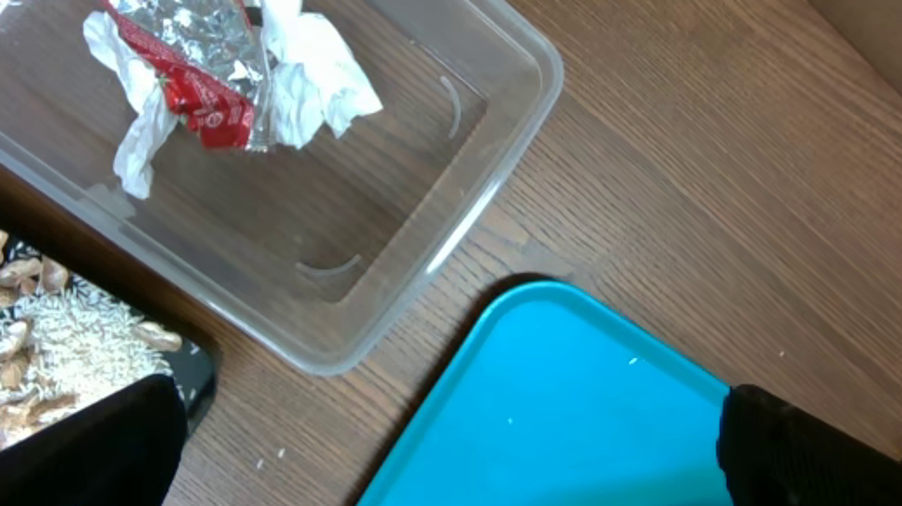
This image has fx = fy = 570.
For the TCP to aim directly at the teal tray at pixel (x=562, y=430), the required in-plane correction is 7.0 centimeters right and 21.9 centimeters down.
